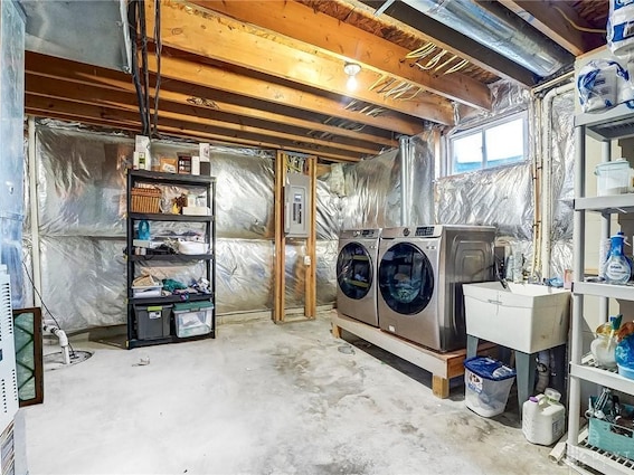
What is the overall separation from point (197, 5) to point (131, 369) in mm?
2664

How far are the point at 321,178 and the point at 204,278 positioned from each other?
2.20 m

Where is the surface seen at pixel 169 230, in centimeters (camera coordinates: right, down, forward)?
(-173, -8, 374)

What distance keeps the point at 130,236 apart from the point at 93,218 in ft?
2.29

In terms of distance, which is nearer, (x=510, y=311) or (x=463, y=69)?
(x=510, y=311)

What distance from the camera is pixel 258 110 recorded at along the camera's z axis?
2.97m

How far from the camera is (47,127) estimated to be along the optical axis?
10.9ft

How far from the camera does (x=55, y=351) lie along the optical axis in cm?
304

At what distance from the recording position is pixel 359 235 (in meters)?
3.08

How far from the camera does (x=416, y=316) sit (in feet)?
7.71

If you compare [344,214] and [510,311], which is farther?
[344,214]

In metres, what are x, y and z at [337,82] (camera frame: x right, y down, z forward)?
(0.15, -1.17, 2.38)

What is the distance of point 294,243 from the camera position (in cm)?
449

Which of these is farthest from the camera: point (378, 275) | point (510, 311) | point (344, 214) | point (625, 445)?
point (344, 214)

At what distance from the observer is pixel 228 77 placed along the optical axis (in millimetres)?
2397

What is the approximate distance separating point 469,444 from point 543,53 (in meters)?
2.28

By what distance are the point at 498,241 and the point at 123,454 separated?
113 inches

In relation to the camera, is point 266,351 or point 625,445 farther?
point 266,351

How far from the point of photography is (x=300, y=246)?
14.9 feet

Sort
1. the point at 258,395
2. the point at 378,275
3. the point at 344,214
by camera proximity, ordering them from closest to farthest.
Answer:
the point at 258,395 < the point at 378,275 < the point at 344,214

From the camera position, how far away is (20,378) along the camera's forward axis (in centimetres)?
133

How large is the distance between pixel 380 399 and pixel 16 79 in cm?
260

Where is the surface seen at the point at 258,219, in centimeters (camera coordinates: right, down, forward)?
(-78, -24, 429)
